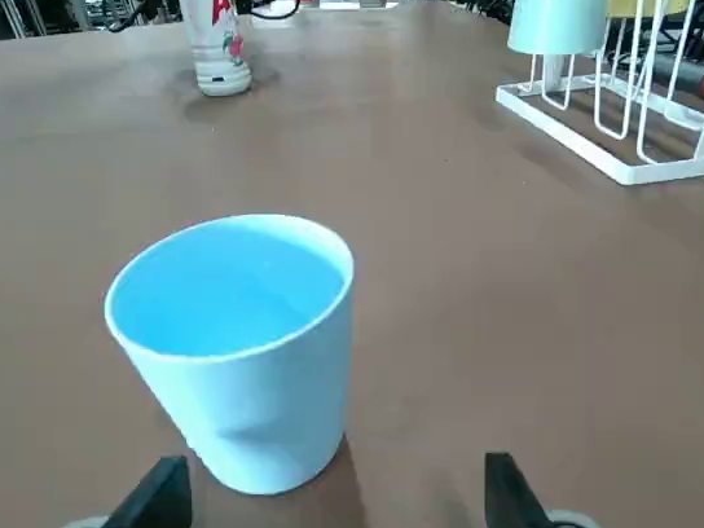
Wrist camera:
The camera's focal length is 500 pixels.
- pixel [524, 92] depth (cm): 51.8
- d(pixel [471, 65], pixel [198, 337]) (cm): 58.9
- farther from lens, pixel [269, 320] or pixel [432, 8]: pixel [432, 8]
